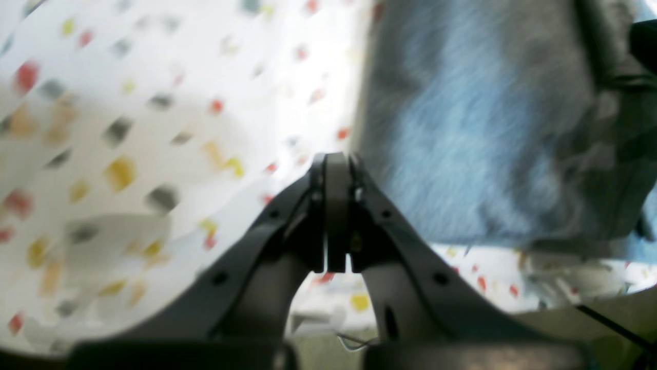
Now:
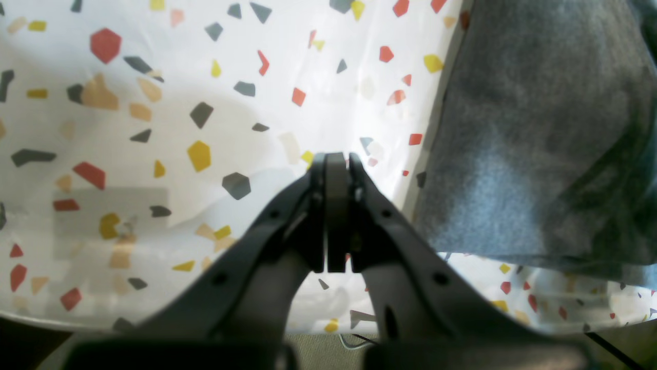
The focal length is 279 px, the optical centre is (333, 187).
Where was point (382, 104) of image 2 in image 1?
[304, 103]
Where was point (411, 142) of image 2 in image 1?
[338, 137]
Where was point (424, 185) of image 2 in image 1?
hidden
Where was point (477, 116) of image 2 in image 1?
[390, 107]
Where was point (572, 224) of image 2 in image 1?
[504, 204]
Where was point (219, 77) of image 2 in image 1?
[136, 89]
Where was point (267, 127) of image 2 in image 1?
[190, 133]
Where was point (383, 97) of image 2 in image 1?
[304, 96]
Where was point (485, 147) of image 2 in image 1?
[401, 136]
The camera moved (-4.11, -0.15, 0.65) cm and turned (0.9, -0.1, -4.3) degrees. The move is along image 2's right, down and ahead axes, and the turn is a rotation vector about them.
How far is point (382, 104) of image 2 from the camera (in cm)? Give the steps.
Match in image 1: (304, 103)
Lens distortion: small
With the camera's turn undone = (304, 103) rotated by (-0.9, 0.1, 4.3) degrees = (311, 106)
Shift in x = 311 - 382 = -71 px
Pixels from centre = 311 - 333 = -22 px
Depth = (focal length * move right - pixels from centre * move ahead) / shift = (279 * (-4.11) - (-22) * 0.65) / (-71) = (-1146.69 - (-14.3)) / (-71) = -1132.39 / (-71) = 15.9 cm
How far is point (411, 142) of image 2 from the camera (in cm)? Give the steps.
Match in image 1: (338, 137)
Lens distortion: small
With the camera's turn undone = (338, 137) rotated by (-0.9, 0.1, 4.3) degrees = (342, 142)
Shift in x = 342 - 411 = -69 px
Pixels from centre = 342 - 333 = 9 px
Depth = (focal length * move right - pixels from centre * move ahead) / shift = (279 * (-4.11) - 9 * 0.65) / (-69) = (-1146.69 - 5.85) / (-69) = -1152.54 / (-69) = 16.7 cm
